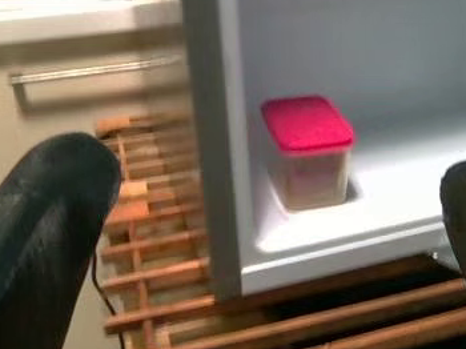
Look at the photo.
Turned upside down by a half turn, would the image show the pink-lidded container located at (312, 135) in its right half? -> No.
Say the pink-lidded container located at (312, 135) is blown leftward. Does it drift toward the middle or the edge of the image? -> The middle.
